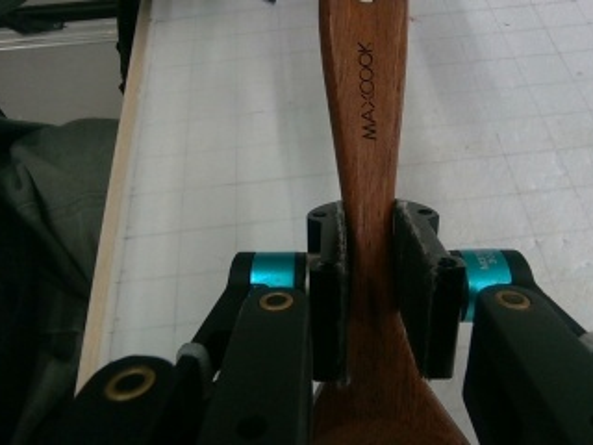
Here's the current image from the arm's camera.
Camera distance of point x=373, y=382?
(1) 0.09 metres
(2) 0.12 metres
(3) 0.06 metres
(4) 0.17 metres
1
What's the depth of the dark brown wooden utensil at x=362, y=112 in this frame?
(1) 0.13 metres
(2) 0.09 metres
2
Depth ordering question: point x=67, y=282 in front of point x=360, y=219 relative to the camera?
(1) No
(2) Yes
1
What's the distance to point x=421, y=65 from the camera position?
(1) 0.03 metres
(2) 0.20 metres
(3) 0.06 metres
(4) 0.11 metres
2
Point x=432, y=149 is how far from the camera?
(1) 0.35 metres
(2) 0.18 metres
2
